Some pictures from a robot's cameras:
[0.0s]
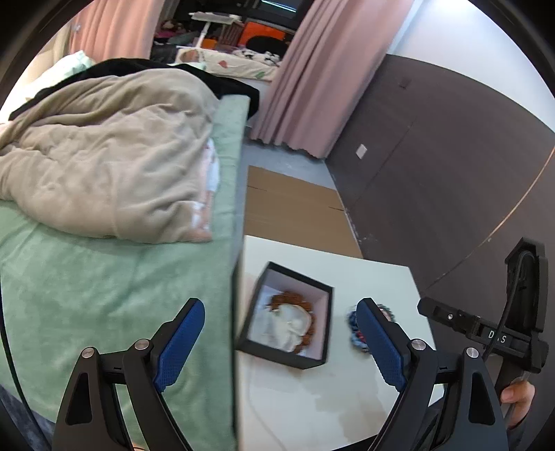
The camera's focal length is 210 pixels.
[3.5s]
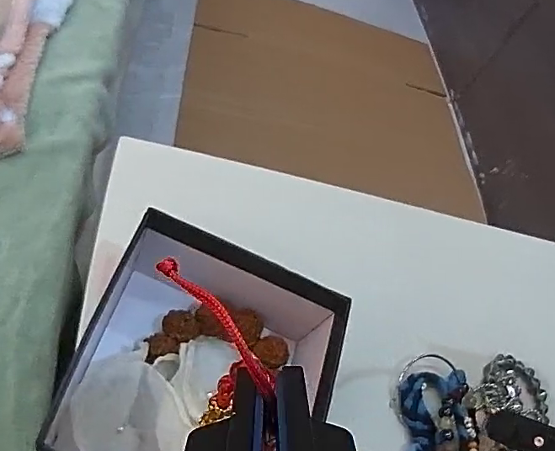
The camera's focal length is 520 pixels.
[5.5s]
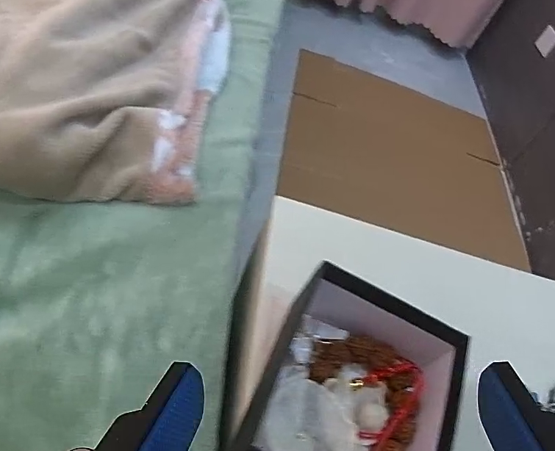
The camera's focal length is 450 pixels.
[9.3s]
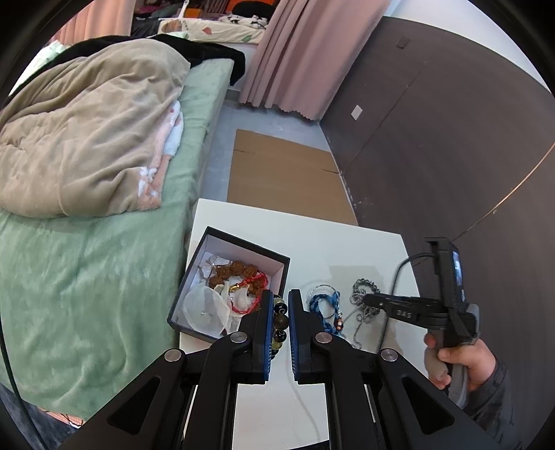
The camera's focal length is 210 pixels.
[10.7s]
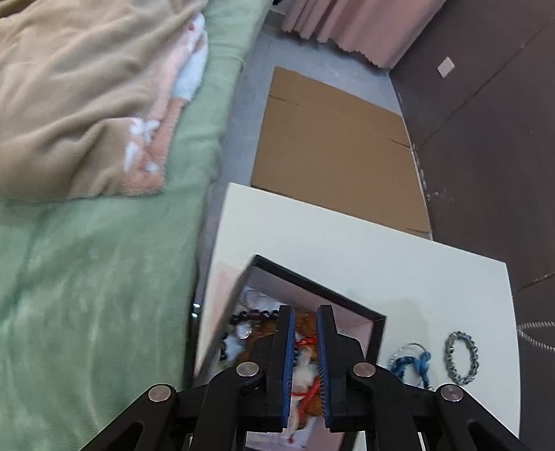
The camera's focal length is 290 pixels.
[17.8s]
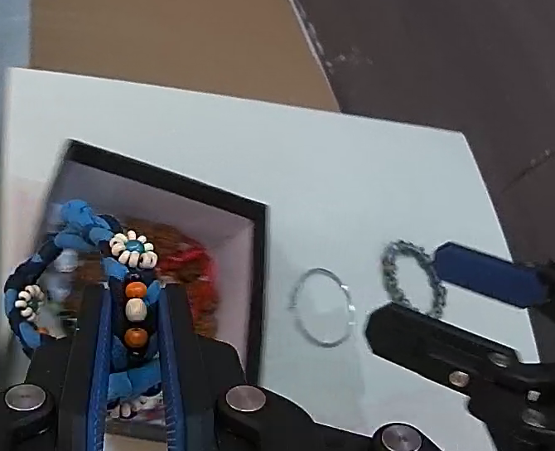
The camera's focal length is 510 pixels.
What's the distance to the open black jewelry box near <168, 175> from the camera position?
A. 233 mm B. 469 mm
A
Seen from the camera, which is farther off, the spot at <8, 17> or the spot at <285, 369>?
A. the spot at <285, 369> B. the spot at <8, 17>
B
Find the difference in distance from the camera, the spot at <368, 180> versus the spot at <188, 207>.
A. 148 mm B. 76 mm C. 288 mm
A
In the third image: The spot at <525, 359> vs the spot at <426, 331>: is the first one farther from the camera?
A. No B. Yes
B
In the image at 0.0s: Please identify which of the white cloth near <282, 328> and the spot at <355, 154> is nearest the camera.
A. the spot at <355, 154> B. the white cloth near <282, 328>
B
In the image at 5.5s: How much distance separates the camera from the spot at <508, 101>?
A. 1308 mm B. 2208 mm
A
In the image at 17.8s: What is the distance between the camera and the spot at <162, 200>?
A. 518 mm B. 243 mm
B
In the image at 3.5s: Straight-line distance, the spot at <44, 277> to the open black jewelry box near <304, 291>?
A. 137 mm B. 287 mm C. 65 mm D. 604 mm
A
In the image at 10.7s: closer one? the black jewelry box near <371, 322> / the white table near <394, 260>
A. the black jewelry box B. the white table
A
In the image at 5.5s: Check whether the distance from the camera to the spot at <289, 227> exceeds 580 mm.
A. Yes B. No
B
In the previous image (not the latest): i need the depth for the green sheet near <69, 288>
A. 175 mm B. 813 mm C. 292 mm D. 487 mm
A
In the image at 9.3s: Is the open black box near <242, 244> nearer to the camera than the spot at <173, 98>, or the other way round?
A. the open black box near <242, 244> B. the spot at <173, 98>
A
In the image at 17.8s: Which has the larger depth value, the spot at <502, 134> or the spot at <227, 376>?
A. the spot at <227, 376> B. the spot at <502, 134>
B
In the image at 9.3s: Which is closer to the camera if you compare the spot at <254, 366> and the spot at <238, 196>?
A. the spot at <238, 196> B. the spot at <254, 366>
B
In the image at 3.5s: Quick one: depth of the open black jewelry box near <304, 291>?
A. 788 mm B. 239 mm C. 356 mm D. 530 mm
B
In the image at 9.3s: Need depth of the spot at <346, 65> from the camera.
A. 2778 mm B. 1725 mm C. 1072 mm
C
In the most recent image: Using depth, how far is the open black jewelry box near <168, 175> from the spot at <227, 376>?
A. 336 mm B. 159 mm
B
